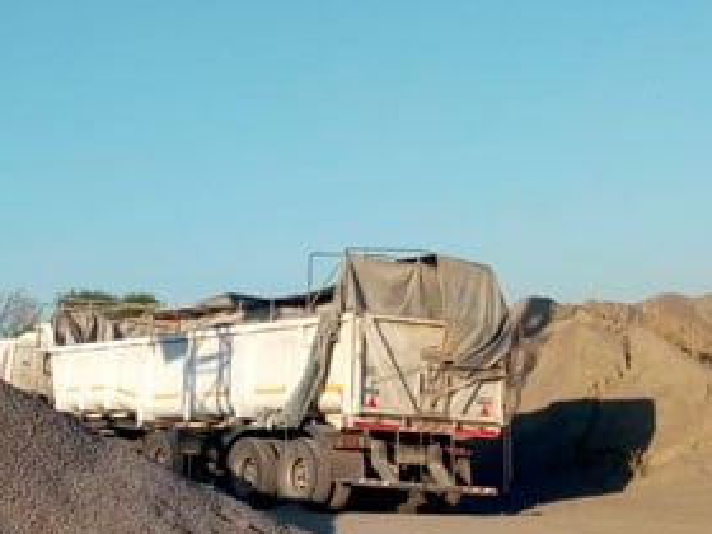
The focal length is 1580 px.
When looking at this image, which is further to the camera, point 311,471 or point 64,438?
point 311,471

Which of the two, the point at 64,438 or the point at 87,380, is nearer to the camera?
the point at 64,438

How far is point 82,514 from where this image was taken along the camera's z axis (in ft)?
48.1

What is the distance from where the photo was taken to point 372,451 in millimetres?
23886

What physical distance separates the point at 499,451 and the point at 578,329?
4335mm

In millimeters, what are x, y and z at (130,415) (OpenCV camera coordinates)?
(-4136, 2745, 28850)

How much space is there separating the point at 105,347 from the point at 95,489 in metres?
14.8

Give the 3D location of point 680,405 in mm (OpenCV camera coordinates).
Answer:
(6047, 2615, 30788)

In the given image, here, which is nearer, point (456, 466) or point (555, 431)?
point (456, 466)

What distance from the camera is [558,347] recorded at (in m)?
35.0

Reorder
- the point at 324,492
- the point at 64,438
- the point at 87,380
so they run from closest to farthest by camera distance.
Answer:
the point at 64,438, the point at 324,492, the point at 87,380

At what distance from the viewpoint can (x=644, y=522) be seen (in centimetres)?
2478

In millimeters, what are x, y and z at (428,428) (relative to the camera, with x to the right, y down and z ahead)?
(1074, 2446, 24243)

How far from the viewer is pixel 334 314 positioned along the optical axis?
24.0m

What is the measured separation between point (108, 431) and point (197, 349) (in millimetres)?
3491

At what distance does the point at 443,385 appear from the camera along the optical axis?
2449cm

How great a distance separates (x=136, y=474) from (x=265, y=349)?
9309mm

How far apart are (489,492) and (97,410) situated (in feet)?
29.0

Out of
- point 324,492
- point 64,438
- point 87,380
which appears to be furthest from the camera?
point 87,380

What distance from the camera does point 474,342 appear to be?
2450 centimetres

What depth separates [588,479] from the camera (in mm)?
30781

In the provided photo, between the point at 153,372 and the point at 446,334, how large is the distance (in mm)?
6266

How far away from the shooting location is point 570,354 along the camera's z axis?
34326mm
